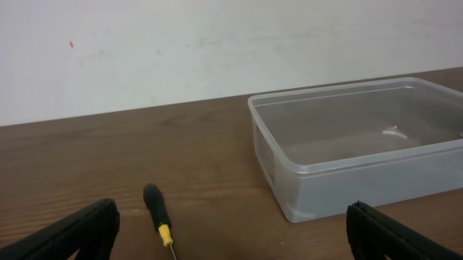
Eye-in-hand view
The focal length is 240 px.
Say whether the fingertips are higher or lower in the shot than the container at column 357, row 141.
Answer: lower
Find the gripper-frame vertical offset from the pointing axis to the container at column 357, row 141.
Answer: 5.1 in down
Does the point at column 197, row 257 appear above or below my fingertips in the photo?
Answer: below
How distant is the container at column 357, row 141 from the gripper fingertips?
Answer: about 15.5 in
